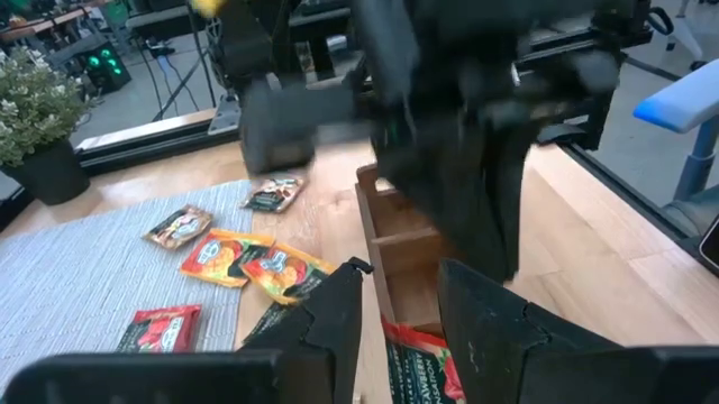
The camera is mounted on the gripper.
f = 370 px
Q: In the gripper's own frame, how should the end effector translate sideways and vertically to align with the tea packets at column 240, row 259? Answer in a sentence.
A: To line the gripper up with the tea packets at column 240, row 259 in its own frame, it should move 12.8 centimeters left and 11.3 centimeters down.
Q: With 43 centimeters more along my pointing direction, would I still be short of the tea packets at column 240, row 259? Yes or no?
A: no
